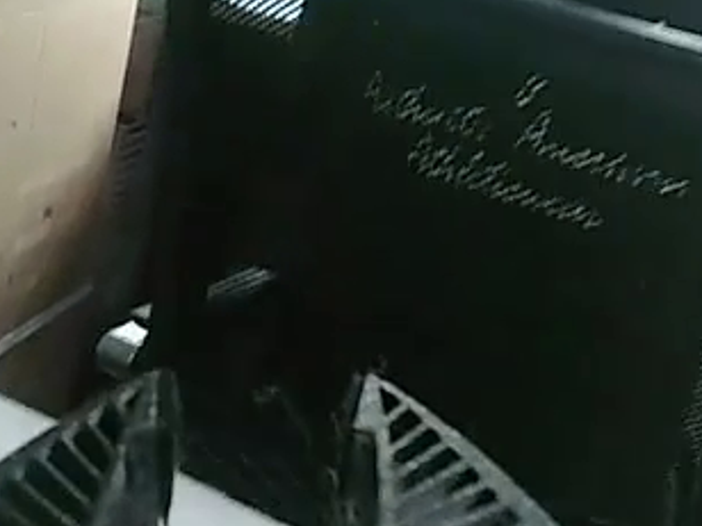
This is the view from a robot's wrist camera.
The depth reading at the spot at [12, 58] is 114.4 centimeters.
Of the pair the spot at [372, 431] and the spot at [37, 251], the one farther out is the spot at [37, 251].
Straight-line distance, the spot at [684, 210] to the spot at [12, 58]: 85.2 centimeters.
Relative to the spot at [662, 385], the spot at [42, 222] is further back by 78.1 centimeters.
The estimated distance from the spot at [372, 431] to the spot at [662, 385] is 46.3 centimeters.
